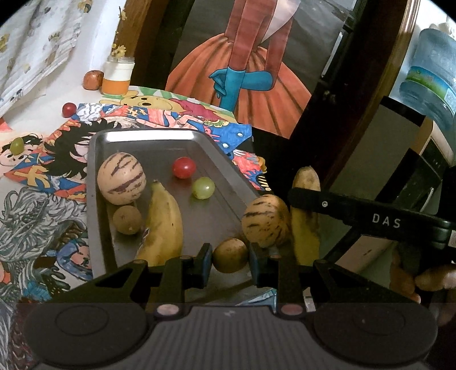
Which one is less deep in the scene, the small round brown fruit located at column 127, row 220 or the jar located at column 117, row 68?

The closer one is the small round brown fruit.

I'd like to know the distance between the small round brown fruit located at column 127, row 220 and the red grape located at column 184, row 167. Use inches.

Just about 4.4 in.

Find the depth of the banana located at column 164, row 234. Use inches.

Close to 6.2 in.

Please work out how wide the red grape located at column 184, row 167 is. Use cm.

The red grape located at column 184, row 167: about 3.0 cm.

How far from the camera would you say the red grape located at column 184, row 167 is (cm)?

Looks like 26.0 cm.

